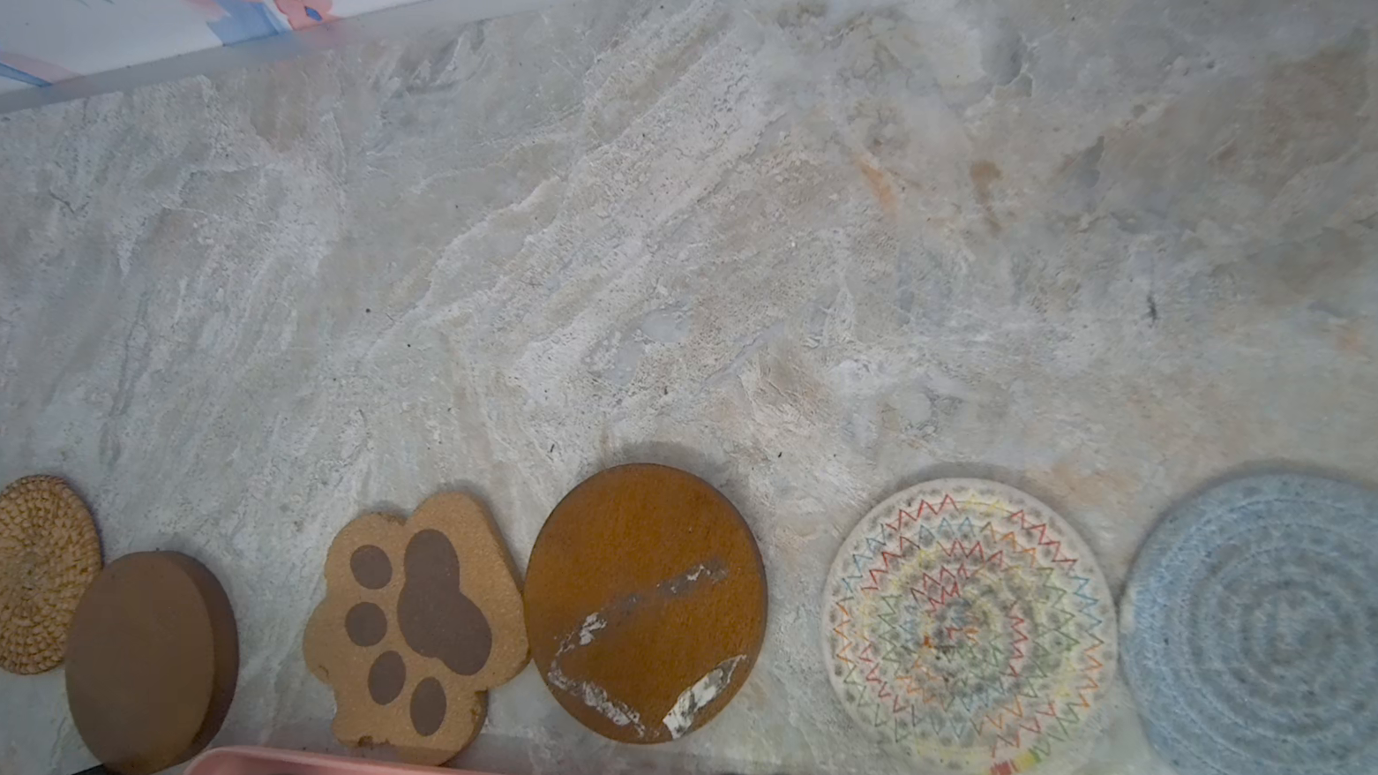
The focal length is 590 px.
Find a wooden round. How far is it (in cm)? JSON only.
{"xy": [648, 592], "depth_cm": 25.7}
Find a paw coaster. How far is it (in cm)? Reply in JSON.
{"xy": [413, 633], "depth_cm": 28.7}
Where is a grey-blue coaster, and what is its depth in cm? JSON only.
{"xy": [1301, 633], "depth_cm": 20.7}
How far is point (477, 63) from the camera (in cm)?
31.2
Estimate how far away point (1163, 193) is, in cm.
22.9
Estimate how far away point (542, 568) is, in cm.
26.9
